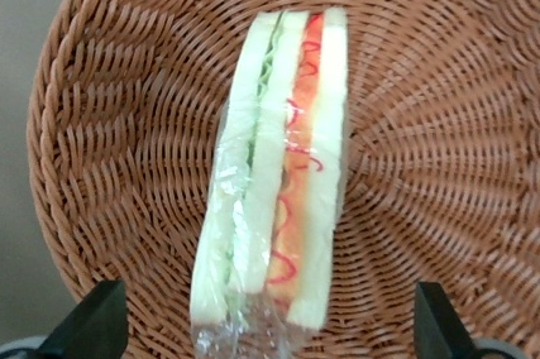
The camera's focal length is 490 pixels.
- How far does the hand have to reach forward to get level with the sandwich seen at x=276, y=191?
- Around 1.0 inches forward.
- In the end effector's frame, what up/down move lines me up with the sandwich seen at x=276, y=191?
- Move 1.0 inches up.
